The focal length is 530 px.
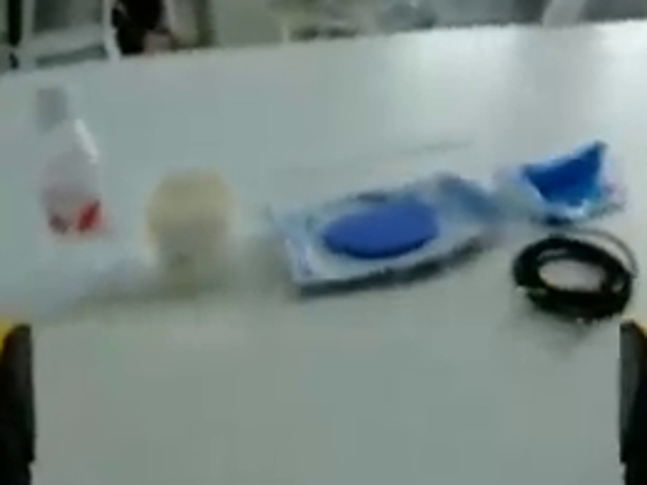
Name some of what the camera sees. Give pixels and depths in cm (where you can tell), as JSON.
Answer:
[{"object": "small cream cup", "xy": [190, 222], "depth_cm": 39.0}, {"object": "white tabletop", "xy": [352, 443], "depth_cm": 30.9}, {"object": "blue crumpled wrapper", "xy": [571, 177], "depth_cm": 52.6}, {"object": "coiled black cable", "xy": [576, 272]}]

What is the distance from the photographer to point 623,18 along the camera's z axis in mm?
2323

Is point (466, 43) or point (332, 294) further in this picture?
point (466, 43)

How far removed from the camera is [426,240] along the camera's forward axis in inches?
18.38

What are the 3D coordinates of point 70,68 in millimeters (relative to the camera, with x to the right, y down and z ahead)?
(-533, -338, 971)

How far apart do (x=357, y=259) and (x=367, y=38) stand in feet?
2.859

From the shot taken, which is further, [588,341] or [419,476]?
[588,341]

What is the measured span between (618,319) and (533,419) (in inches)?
5.14

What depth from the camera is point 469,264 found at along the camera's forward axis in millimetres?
458

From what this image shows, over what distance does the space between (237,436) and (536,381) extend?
0.654 feet

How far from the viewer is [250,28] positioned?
3066 millimetres

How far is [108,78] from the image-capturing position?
2.988 feet

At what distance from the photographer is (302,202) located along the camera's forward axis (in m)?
0.551

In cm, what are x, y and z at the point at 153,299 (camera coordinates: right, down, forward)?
(-13.7, 5.1, 41.6)

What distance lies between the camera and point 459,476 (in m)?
0.286

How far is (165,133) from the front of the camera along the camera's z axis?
69.9cm

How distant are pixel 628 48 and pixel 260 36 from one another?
2456mm

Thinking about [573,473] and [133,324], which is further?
[133,324]
